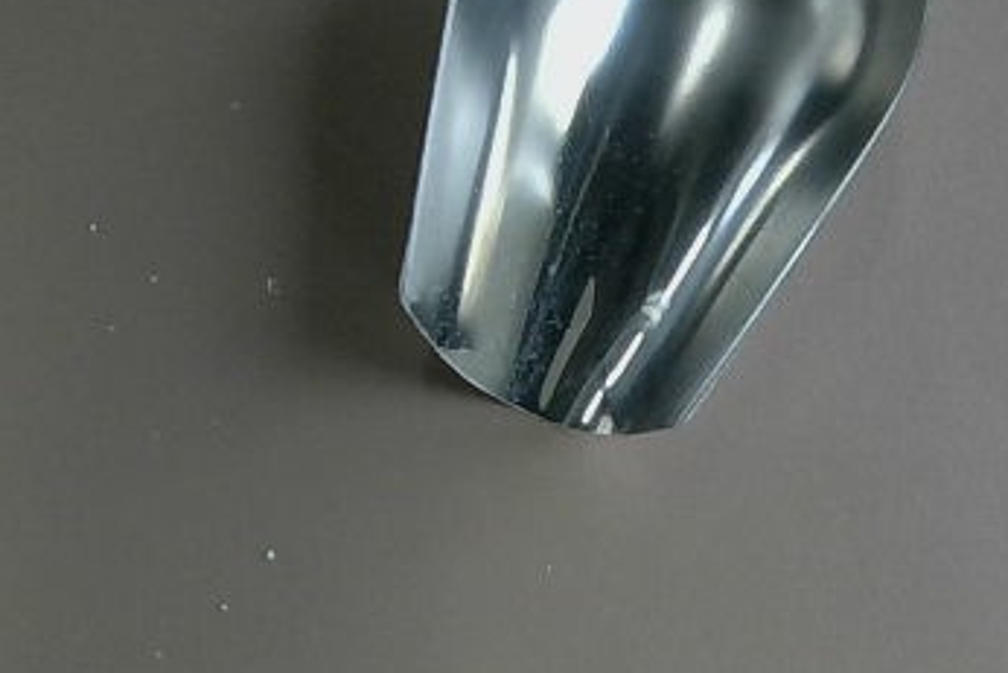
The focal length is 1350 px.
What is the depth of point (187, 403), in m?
0.319
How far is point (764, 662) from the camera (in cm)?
32.3
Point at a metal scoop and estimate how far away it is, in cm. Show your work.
Pixel: (680, 33)
Opposite edges: (450, 14), (880, 122)
Apparent size = √((880 - 450)² + (122 - 14)²) = 443 px
Physical size ≈ 9.4 cm
Depth = focal length · physical size / apparent size = 1350 · 9.4 / 443 = 28.6 cm
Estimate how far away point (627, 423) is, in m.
0.304
